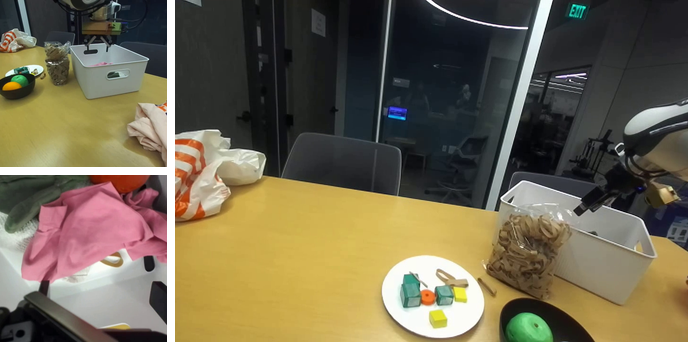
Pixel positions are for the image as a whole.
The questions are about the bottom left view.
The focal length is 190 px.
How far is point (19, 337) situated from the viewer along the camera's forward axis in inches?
4.18

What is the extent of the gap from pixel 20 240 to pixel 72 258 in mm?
74

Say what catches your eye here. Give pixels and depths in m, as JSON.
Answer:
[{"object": "pink cloth", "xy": [89, 231], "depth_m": 0.229}]

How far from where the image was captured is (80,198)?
21.1cm

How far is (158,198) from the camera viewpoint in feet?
0.918

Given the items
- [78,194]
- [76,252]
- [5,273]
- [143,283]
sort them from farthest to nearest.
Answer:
[143,283] > [5,273] > [76,252] > [78,194]

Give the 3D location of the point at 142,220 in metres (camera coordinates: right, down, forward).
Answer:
(0.069, -0.044, 0.228)

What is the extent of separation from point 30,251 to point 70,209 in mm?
72

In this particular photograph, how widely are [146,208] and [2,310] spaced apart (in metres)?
0.206

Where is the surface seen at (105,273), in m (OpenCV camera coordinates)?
(0.045, 0.031, 0.399)

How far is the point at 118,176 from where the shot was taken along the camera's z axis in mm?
200

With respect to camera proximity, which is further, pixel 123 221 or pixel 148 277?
pixel 148 277

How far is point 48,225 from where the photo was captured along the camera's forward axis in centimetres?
21.5

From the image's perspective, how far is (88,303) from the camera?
1.340ft

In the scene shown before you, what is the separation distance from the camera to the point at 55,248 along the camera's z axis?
226mm

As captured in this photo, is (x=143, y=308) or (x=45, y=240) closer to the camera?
(x=45, y=240)

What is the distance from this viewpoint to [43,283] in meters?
0.141

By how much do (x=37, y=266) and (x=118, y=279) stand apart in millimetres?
226
